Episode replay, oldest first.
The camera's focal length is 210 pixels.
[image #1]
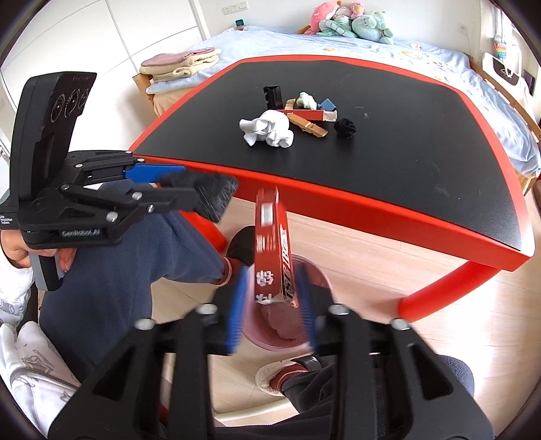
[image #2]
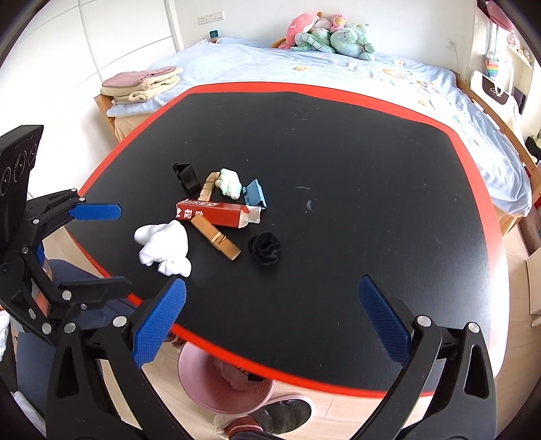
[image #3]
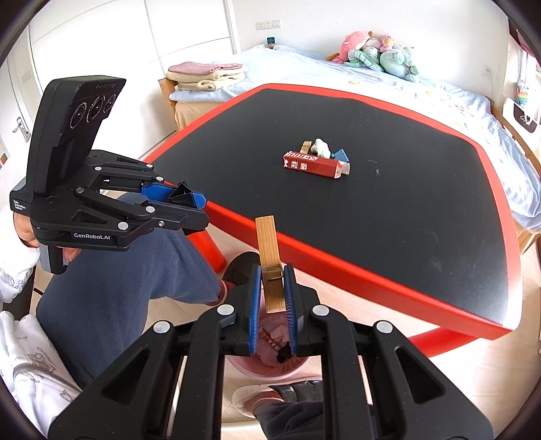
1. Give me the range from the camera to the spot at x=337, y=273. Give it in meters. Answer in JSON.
{"answer_m": 0.198}
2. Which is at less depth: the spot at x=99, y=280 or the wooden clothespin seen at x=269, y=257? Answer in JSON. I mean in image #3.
{"answer": "wooden clothespin seen at x=269, y=257"}
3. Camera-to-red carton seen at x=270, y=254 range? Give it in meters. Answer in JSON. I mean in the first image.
{"answer_m": 0.127}
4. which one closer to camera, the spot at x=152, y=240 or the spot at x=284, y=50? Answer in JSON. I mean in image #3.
{"answer": "spot at x=152, y=240"}
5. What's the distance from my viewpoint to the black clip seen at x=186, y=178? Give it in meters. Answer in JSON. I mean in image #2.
{"answer_m": 0.215}
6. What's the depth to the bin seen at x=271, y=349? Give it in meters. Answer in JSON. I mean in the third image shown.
{"answer_m": 0.514}
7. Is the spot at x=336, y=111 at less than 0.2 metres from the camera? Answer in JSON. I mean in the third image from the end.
{"answer": false}
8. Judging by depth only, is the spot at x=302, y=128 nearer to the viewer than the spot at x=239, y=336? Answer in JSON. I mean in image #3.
{"answer": false}
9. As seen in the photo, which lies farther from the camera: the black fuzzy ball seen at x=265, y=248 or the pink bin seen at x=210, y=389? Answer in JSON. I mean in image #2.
{"answer": "pink bin"}
